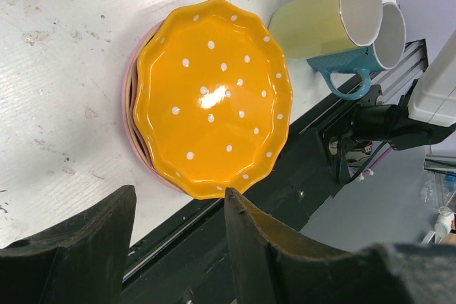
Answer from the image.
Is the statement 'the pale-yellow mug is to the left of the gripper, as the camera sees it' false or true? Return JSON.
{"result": "false"}
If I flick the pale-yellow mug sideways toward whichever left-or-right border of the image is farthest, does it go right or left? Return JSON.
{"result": "left"}
